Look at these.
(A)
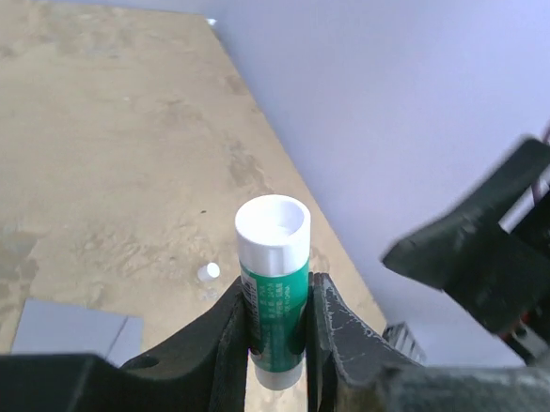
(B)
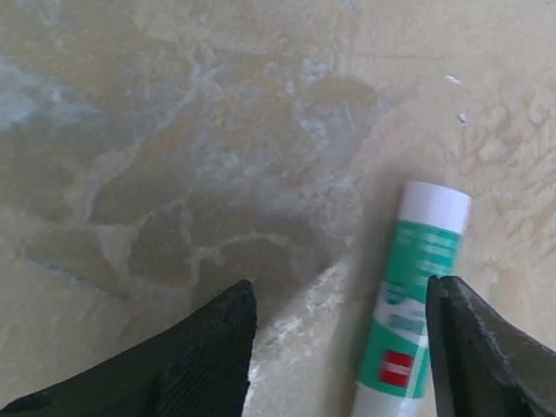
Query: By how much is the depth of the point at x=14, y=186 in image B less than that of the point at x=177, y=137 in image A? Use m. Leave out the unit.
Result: 0.459
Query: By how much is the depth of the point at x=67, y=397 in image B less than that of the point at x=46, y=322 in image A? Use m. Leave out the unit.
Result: 0.292
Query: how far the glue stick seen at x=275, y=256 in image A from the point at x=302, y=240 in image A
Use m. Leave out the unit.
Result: 0.008
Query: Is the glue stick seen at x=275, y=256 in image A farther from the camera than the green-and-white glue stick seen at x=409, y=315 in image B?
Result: nope
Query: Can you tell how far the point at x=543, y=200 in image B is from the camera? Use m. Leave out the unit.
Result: 0.205
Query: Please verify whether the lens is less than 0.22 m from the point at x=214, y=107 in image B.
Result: yep
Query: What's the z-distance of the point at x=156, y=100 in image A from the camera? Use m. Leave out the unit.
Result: 0.591
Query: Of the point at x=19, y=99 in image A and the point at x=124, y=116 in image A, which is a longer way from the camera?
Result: point at x=124, y=116 in image A
